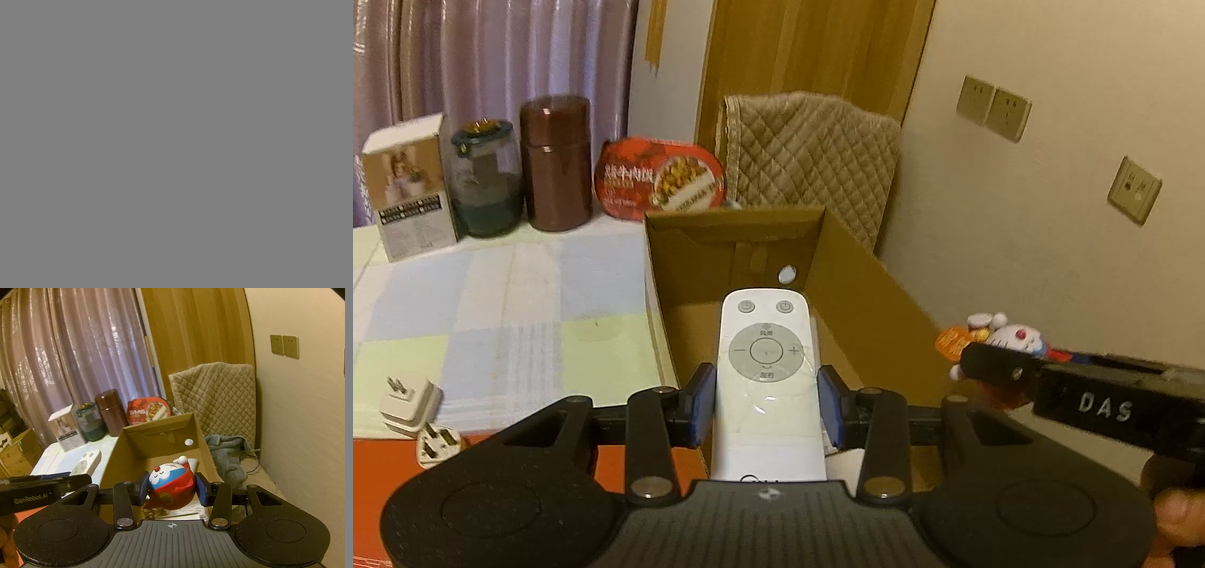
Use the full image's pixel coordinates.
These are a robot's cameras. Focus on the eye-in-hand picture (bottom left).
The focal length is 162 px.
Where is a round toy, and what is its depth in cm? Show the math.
Location: (172, 490)
Edge pixels: (149, 482), (195, 483)
Span in the image = √((195 − 149)² + (483 − 482)²) = 46 px
Actual span ≈ 3.5 cm
Depth = focal length × actual span ÷ span in the image = 162 × 3.5 ÷ 46 = 12.3 cm
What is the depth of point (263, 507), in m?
0.06
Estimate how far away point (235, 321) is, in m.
0.58
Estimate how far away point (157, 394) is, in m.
1.54
